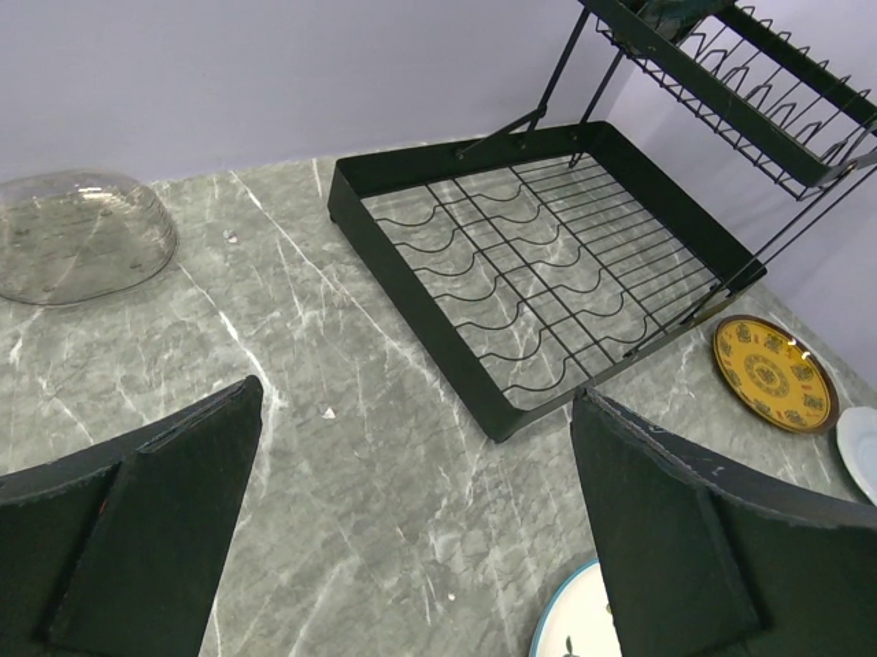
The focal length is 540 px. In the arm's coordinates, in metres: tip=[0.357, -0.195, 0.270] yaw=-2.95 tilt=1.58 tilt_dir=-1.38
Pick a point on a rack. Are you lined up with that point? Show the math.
Rack: at (543, 259)
Going straight down, the gripper lands at: (316, 608)
Gap right in the image ≈ 0.182 m
Gap up in the image ≈ 0.347 m
Image right, in the arm's axes = (cos(yaw), sin(yaw)) = (cos(-2.95), sin(-2.95)) = (-0.982, -0.190)
Image up, in the arm's axes = (-sin(yaw), cos(yaw)) = (0.190, -0.982)
Move = gap right * image right + gap up * image up = 0.182 * (-0.982, -0.190) + 0.347 * (0.190, -0.982) = (-0.113, -0.375) m
Target = tip + move = (0.357, -0.195) + (-0.113, -0.375) = (0.244, -0.570) m
Distance to move = sqrt((-0.113)^2 + (-0.375)^2) = 0.392 m
Lined up (within 0.02 m)? 0.392 >= 0.02, so no
